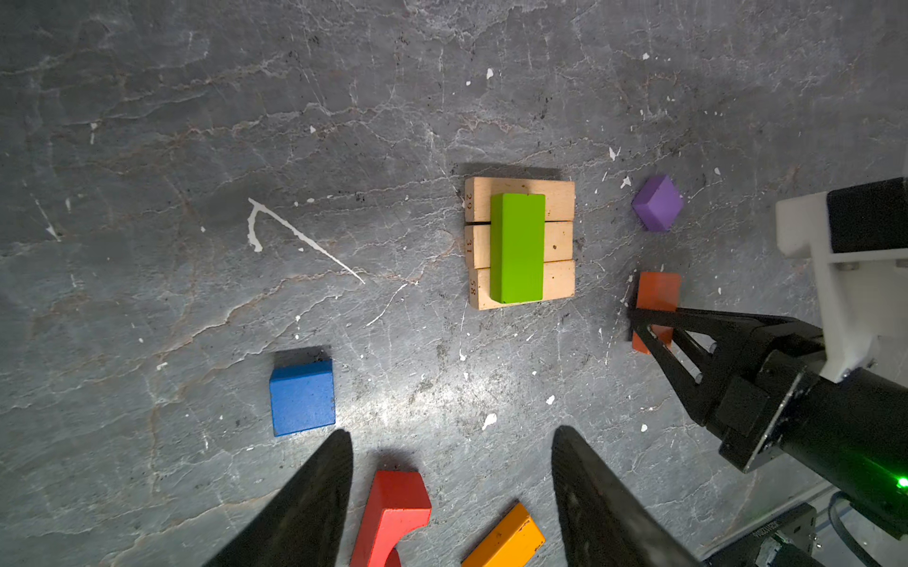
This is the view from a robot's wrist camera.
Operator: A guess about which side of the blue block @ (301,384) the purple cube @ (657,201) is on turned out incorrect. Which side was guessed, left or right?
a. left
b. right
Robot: a.
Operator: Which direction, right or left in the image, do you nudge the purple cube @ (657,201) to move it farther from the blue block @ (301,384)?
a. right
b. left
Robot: a.
